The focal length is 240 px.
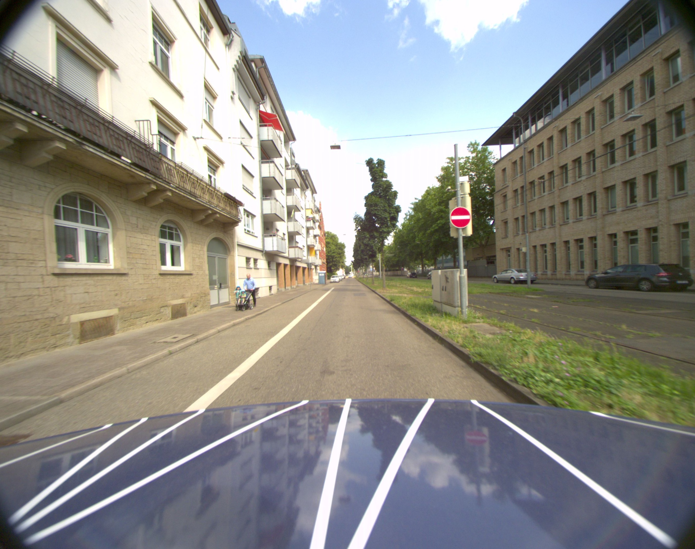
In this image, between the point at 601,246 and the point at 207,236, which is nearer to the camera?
the point at 207,236

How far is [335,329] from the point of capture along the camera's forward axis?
743cm

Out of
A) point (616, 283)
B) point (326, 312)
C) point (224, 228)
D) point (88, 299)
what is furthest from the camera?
point (616, 283)

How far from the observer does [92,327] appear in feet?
20.3

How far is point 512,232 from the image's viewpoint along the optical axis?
28.9 meters

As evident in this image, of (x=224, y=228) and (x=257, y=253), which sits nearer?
(x=224, y=228)

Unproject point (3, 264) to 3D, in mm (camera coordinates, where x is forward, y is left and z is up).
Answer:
(4696, 6636, 239)

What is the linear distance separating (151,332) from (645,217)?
90.4ft

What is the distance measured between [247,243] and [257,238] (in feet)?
5.48

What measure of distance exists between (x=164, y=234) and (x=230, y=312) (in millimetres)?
4227

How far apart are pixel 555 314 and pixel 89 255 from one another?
47.5 ft

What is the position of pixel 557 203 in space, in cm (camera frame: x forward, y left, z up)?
(2246, -1922, 682)

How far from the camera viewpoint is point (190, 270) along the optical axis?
10.1 m

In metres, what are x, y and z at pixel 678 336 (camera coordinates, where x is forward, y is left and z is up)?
(5.26, -7.10, -1.27)

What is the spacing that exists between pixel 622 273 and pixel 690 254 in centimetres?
472

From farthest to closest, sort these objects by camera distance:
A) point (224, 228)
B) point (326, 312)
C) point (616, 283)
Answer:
point (616, 283)
point (224, 228)
point (326, 312)

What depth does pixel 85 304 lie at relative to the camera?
19.9ft

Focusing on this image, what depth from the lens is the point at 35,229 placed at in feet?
16.9

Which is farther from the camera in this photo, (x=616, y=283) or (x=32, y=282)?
(x=616, y=283)

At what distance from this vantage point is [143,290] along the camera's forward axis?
778 cm

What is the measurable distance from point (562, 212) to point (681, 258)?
8944mm

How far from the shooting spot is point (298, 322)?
8973 millimetres

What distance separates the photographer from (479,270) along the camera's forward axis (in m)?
36.9
